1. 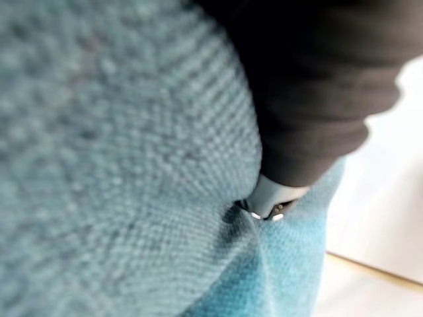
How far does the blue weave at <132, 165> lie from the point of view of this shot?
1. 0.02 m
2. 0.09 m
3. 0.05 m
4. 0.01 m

3

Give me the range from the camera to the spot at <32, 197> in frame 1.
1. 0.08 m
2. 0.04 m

2

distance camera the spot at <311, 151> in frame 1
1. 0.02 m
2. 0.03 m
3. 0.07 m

3

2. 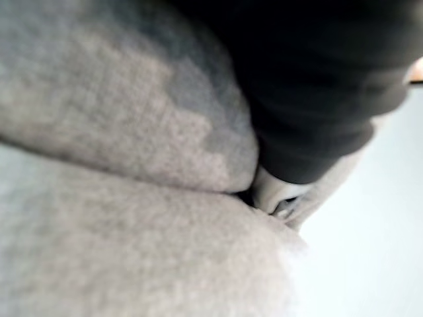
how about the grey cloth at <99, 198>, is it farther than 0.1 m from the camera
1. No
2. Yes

1

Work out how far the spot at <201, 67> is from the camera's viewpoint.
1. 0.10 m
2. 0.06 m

2

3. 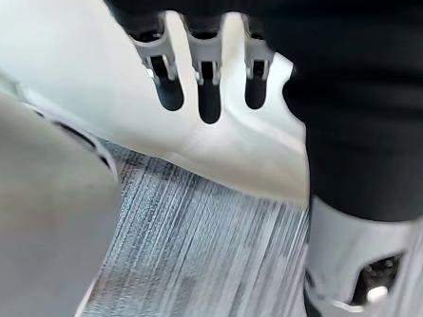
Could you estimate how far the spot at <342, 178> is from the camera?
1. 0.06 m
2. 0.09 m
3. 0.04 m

2

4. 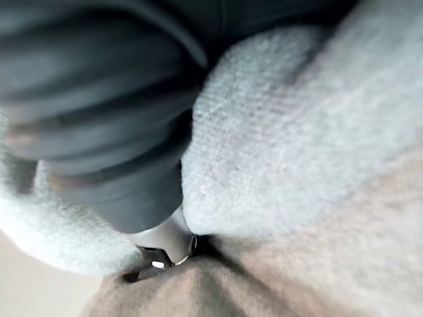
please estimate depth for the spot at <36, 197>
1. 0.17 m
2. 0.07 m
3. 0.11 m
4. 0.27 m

2

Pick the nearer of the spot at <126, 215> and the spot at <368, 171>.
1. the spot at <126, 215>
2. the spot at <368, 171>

2

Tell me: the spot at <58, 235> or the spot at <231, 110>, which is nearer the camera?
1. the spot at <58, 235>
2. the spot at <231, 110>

2

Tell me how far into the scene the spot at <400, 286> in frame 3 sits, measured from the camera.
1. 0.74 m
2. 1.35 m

1

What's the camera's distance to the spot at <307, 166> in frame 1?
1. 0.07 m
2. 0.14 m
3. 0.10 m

1

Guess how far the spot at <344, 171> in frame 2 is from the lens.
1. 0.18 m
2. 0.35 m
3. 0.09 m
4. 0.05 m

3

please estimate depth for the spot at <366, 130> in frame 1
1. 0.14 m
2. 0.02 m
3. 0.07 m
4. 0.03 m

3

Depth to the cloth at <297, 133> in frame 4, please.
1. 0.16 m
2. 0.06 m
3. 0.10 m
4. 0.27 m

2

